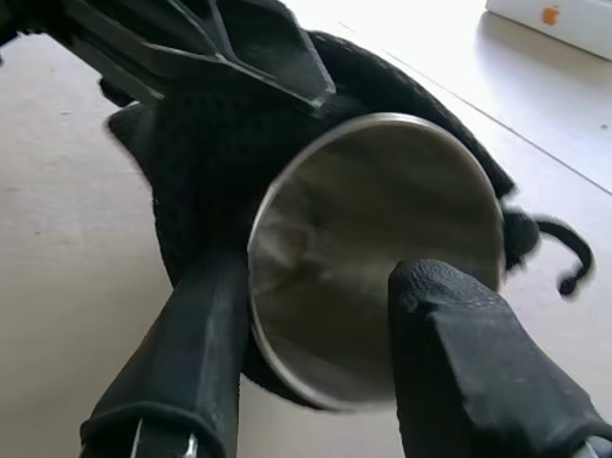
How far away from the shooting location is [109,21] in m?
0.098

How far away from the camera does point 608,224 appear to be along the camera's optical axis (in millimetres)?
238

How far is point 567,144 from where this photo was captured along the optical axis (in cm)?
27.8

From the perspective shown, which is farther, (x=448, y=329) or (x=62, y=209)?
(x=62, y=209)

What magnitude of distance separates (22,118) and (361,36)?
0.208m

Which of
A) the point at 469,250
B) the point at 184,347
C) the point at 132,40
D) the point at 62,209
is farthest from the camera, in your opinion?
the point at 62,209

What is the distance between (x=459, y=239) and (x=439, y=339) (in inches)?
2.48

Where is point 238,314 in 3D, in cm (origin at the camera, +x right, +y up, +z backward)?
(-1.0, -1.3, -7.9)

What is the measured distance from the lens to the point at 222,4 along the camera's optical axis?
3.92 inches

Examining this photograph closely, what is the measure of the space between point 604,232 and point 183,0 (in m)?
0.202

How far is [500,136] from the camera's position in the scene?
28.0 centimetres

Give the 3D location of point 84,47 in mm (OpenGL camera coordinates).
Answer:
(-47, 39, -114)

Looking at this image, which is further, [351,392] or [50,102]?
[50,102]

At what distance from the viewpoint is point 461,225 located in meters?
0.124

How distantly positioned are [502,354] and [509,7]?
14.36 inches

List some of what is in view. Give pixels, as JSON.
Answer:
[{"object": "metal cup", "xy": [360, 226]}]

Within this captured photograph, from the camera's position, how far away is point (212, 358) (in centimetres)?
6.4

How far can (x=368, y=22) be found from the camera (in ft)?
1.211
